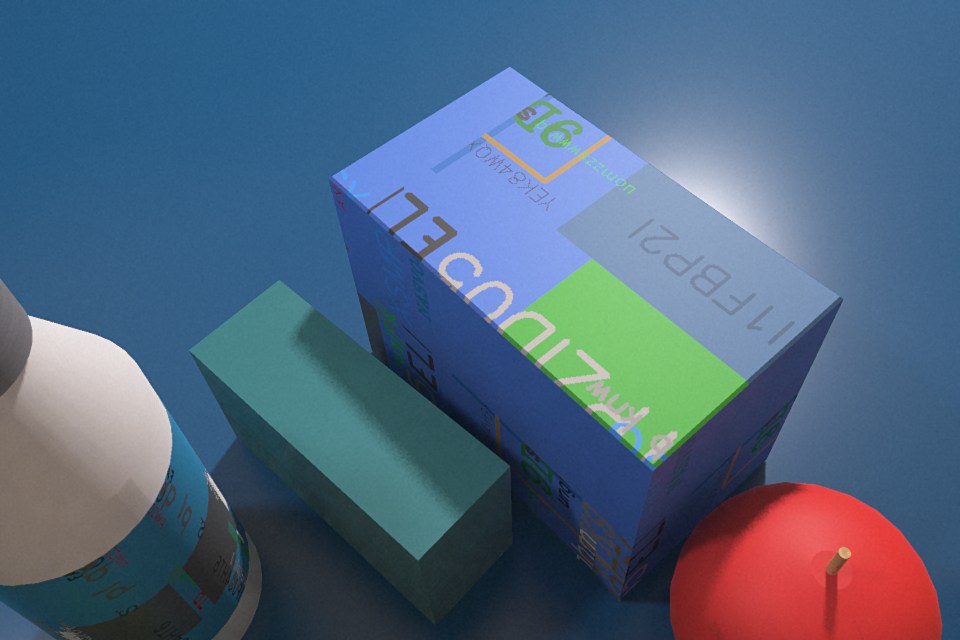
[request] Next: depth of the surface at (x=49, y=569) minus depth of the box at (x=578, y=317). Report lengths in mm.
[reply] I'd say -32 millimeters.
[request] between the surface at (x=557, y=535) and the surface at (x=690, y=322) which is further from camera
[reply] I think the surface at (x=557, y=535).
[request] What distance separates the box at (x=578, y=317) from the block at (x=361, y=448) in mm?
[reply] Roughly 65 millimeters in a straight line.
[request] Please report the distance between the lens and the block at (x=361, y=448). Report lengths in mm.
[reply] The depth is 228 millimeters.
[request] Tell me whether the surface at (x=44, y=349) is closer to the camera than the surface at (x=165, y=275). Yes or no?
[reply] Yes.
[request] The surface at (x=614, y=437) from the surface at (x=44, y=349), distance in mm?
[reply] Looks like 113 millimeters.
